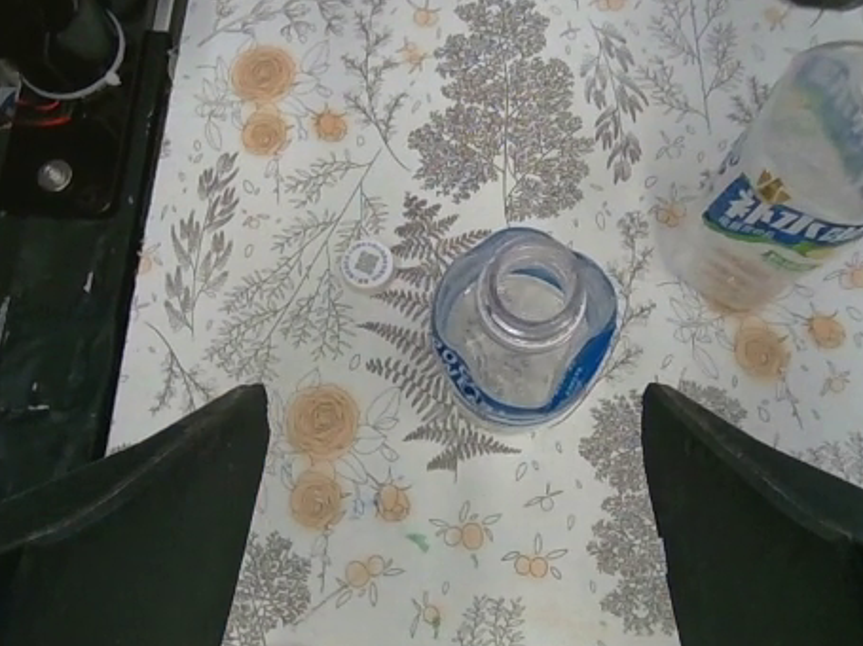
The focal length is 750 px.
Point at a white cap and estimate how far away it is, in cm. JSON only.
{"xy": [368, 266], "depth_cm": 40.7}
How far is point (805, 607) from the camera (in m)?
0.078
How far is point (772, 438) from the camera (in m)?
0.391
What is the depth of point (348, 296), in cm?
41.5
